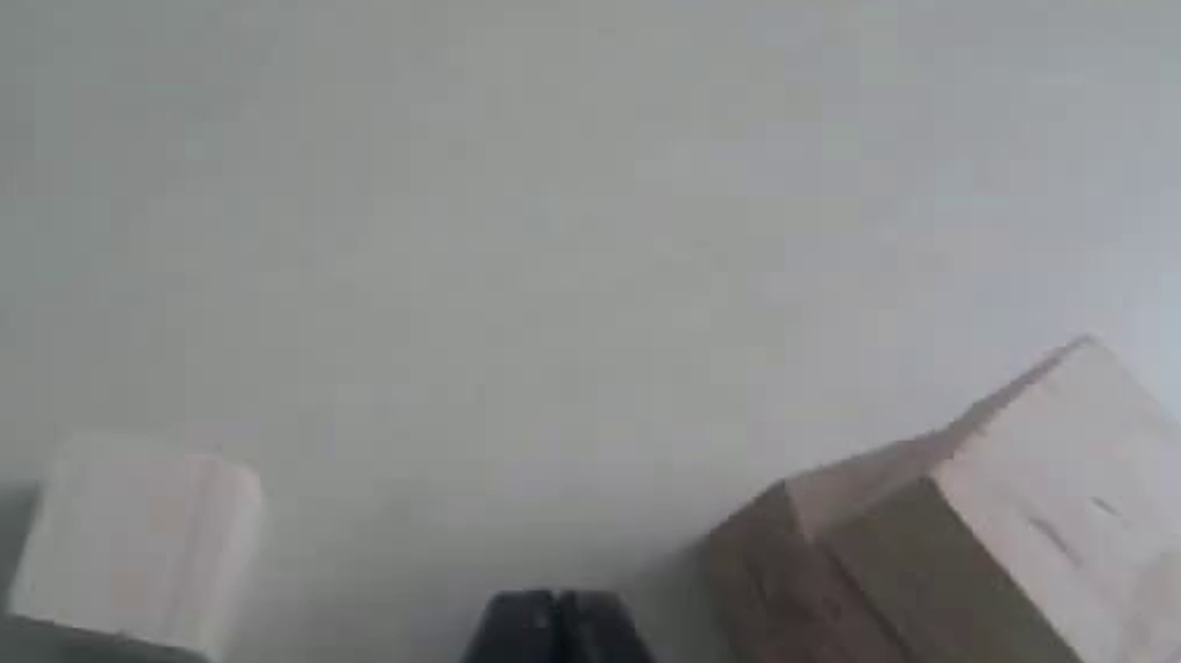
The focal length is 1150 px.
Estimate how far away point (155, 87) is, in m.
0.395
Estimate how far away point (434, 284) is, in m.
0.389
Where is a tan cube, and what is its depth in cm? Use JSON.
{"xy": [1011, 568], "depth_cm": 24.5}
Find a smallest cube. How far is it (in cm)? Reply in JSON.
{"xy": [141, 549], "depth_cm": 29.5}
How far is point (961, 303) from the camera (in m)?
0.424
